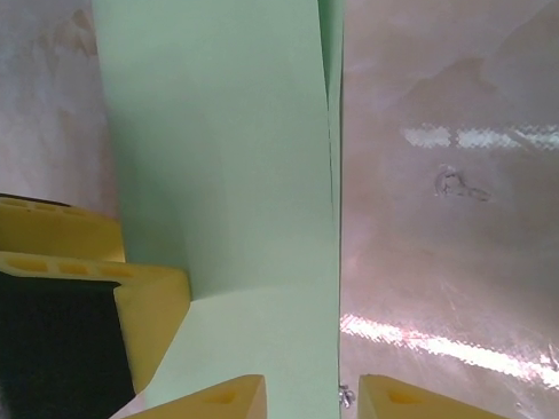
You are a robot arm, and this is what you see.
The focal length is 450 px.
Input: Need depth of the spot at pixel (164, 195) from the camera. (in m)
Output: Depth: 0.183 metres.
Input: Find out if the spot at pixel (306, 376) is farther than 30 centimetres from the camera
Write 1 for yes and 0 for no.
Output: 0
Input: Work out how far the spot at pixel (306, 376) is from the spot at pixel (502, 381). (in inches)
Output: Somewhere around 2.6 inches.
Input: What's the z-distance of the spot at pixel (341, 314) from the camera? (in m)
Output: Around 0.141 metres.
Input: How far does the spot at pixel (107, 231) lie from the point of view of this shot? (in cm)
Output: Somewhere near 19.6 centimetres.
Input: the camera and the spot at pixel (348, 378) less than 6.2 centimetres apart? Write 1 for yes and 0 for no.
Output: 0
